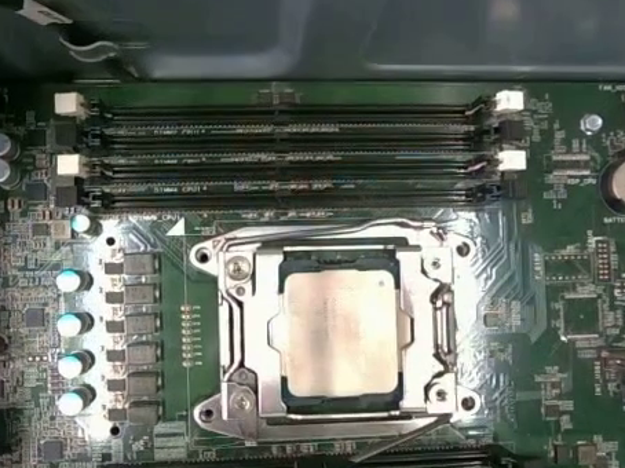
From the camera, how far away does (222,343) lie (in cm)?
18.6

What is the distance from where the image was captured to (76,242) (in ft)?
0.613

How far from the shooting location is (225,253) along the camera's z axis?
7.43 inches

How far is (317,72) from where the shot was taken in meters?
0.198

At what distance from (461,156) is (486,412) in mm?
94

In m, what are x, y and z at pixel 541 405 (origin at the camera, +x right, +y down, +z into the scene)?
(0.085, 0.063, 0.202)

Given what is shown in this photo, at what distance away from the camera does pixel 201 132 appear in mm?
194

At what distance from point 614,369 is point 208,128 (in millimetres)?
174

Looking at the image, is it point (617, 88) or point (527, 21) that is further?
point (617, 88)

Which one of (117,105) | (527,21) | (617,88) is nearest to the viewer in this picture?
(527,21)

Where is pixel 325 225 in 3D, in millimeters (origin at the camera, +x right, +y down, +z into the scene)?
(4, -3, 197)

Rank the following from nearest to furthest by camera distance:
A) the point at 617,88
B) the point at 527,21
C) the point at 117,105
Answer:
the point at 527,21, the point at 117,105, the point at 617,88

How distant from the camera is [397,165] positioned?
7.89 inches

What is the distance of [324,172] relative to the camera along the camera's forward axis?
7.79 inches

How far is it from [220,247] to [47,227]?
61 mm

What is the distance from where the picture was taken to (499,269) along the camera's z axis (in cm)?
20.4

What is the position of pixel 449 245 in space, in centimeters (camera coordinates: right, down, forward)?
(4.9, 0.4, 20.1)

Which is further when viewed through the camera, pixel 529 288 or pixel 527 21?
pixel 529 288

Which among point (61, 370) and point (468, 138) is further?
point (468, 138)

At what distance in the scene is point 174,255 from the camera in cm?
19.1

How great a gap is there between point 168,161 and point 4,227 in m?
0.061

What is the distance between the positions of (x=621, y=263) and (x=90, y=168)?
0.642 ft
